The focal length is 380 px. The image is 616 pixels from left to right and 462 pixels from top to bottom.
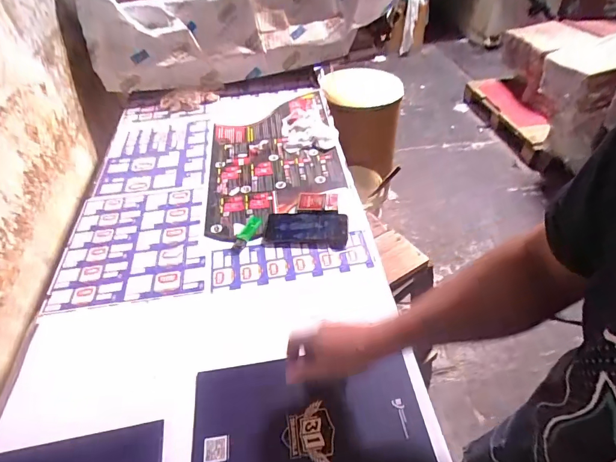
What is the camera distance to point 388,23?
1.179 m

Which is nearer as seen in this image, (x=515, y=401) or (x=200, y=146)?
(x=200, y=146)

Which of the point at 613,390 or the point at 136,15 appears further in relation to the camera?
the point at 136,15

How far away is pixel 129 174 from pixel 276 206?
39.2 cm

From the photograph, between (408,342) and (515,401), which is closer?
(408,342)

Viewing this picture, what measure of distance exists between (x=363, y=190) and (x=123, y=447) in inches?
54.25

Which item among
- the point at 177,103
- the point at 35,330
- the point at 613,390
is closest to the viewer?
the point at 613,390

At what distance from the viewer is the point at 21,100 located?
84.9 cm

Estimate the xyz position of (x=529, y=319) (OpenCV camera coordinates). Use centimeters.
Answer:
(24.3, 9.7, 42.0)

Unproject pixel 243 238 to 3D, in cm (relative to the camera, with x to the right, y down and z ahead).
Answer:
(-12.5, 1.4, 73.7)

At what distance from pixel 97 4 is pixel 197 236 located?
0.924m

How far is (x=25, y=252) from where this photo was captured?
76.3 centimetres

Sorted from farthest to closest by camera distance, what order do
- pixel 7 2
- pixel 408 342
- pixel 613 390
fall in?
1. pixel 7 2
2. pixel 408 342
3. pixel 613 390

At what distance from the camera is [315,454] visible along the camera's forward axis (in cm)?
47.8

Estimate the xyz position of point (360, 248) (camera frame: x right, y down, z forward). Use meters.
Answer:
(0.098, 0.033, 0.710)

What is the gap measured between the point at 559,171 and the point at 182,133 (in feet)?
5.687

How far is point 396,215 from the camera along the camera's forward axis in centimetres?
187.6

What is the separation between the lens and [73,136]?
3.460 feet

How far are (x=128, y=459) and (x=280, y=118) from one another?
82.0 centimetres

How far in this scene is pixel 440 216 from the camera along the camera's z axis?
6.095ft

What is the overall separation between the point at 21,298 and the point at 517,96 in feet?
8.960

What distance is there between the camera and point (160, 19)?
130.4 centimetres

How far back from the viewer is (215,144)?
3.175 ft
